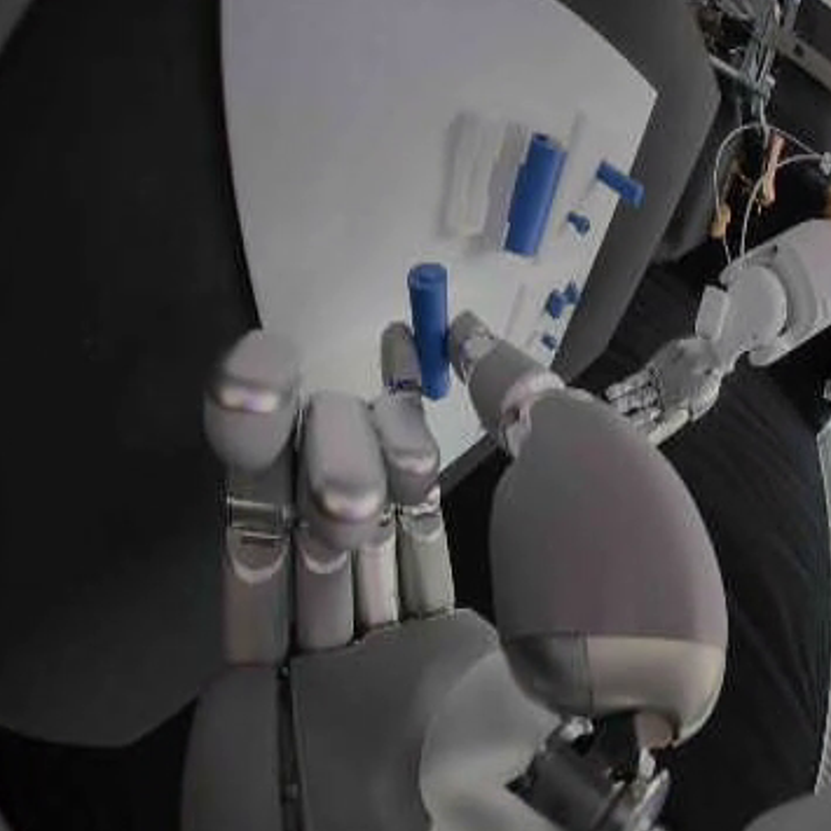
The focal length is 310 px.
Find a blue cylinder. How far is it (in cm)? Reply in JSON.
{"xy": [534, 188], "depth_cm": 15.7}
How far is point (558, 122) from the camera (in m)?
0.17
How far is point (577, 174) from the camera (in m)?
0.21
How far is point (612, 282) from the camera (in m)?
0.48
